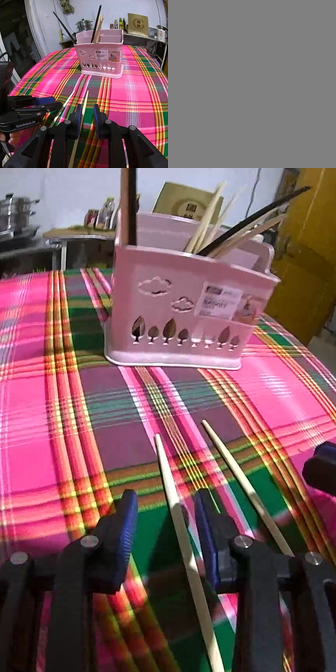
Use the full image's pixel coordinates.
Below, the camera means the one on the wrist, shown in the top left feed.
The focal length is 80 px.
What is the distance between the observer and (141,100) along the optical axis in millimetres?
153

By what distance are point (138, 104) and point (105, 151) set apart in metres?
0.12

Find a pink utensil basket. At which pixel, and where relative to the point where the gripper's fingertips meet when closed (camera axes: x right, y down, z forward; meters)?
(100, 57), offset (0.040, -0.117, 0.084)

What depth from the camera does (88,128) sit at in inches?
5.54

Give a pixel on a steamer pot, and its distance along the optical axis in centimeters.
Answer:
(83, 25), 102.9 centimeters

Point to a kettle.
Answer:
(162, 33)

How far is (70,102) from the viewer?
20.1 cm

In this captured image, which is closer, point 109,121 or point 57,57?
point 109,121

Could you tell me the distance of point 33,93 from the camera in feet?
0.88

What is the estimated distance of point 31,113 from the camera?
0.10 metres

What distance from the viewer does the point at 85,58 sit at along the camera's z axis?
23.9cm

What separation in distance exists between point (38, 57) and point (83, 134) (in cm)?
205.2

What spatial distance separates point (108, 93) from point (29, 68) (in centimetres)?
320.5

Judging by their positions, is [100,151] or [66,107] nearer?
[100,151]

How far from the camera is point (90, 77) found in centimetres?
25.9

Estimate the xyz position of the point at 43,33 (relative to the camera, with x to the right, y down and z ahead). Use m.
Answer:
(-0.613, -0.768, 0.899)

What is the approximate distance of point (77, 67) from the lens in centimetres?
32.4

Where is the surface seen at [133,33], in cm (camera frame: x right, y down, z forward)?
(64.4, -69.1, 74.9)

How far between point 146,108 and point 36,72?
52.0 cm

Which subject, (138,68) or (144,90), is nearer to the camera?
(144,90)
